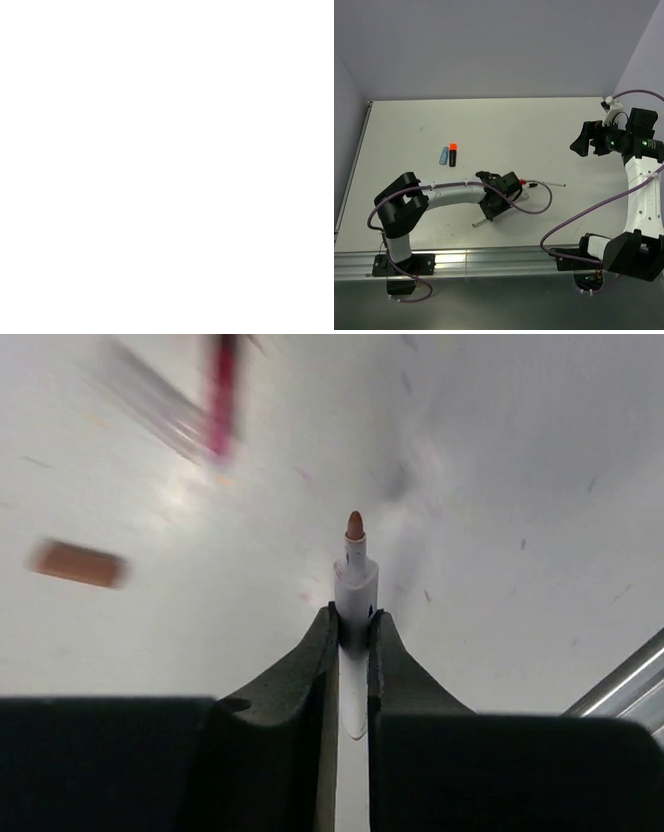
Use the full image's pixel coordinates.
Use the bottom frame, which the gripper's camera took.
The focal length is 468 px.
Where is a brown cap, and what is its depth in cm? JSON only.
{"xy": [78, 563], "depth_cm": 19.2}
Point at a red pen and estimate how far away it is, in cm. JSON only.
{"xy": [224, 377], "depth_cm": 15.5}
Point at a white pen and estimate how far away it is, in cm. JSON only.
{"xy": [355, 580], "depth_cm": 13.1}
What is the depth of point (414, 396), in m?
0.163
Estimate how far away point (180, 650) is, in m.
0.220
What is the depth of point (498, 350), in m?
0.156
